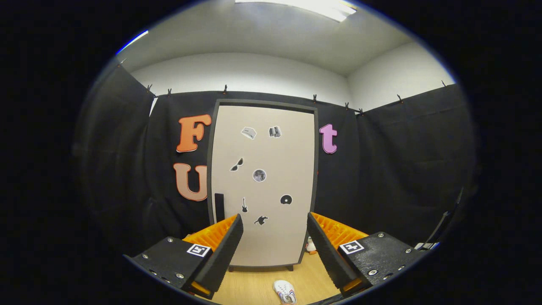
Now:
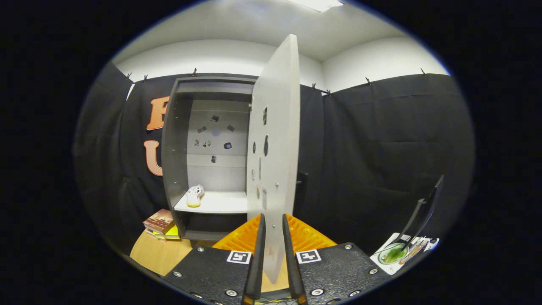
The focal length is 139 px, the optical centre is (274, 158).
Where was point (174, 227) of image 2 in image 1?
hidden
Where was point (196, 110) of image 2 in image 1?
hidden
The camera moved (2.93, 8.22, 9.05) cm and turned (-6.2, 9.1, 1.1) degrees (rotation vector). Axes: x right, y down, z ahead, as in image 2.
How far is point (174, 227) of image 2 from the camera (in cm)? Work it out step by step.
Same point in image 1: hidden, so can't triangulate
Depth by eye ≈ 58.5 cm
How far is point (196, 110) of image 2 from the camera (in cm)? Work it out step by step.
Same point in image 1: hidden, so can't triangulate
Depth by eye ≈ 68.7 cm
